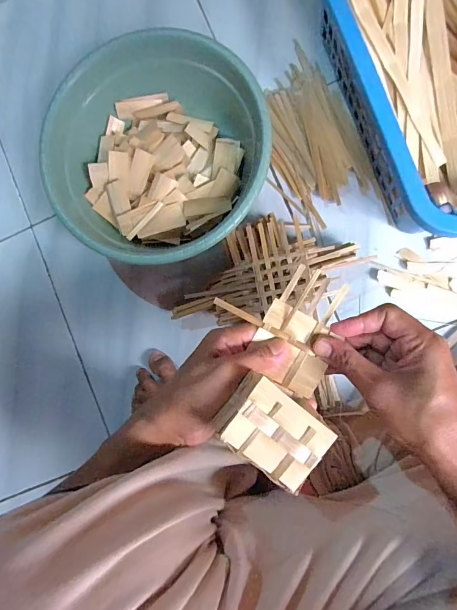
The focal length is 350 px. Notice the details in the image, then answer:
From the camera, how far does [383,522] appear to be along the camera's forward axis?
0.34 meters

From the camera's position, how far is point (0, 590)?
0.13m

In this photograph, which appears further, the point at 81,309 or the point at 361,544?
the point at 81,309

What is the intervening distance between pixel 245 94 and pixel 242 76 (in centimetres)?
2.0

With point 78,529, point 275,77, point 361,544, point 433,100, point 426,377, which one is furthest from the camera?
point 275,77

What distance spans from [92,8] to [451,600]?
2.921ft

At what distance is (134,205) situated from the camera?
0.50 meters

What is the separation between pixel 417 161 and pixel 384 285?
0.542ft

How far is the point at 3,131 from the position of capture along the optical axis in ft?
1.92

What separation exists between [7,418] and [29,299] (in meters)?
0.20

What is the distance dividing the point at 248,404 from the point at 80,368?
0.40 meters

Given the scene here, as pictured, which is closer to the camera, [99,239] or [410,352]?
[410,352]

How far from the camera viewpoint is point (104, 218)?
19.97 inches

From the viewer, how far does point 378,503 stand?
379 mm

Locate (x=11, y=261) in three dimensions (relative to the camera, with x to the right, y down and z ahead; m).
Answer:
(-0.354, -0.071, 0.578)

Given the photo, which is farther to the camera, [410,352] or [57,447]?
[57,447]

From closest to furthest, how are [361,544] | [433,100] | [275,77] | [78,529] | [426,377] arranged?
[78,529]
[426,377]
[361,544]
[433,100]
[275,77]

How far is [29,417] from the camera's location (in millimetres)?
571

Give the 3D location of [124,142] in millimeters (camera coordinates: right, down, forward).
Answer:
(-150, -234, 509)

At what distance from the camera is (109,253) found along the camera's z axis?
46.0 centimetres

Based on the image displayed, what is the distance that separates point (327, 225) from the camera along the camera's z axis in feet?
1.71

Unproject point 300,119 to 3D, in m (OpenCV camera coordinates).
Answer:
(0.104, -0.270, 0.514)

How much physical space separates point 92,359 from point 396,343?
452 millimetres
